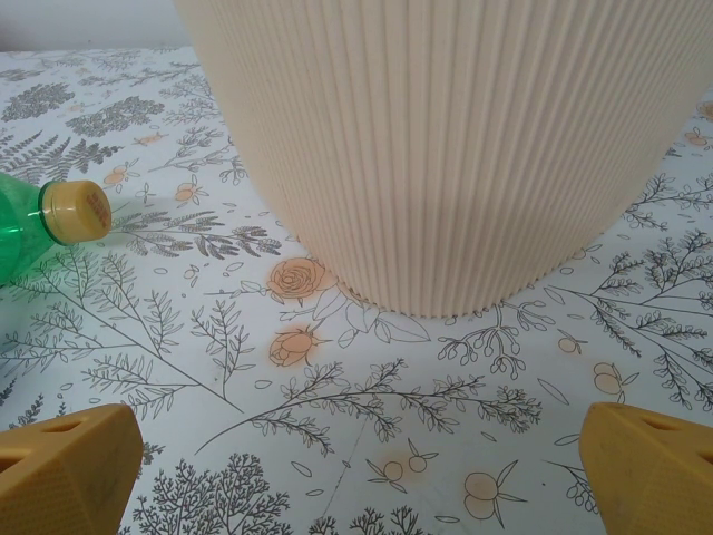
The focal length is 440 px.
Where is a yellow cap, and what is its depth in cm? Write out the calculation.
Pixel: (75, 206)
Endpoints: (74, 182), (77, 242)
Apparent size = sqrt((77 - 74)**2 + (242 - 182)**2) = 60 px
Actual size ~ 2.9 cm
Depth = focal length * actual size / apparent size = 440 * 2.9 / 60 = 21.3 cm
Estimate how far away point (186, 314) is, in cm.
20.9
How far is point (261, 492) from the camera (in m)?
0.154
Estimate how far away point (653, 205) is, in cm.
23.2
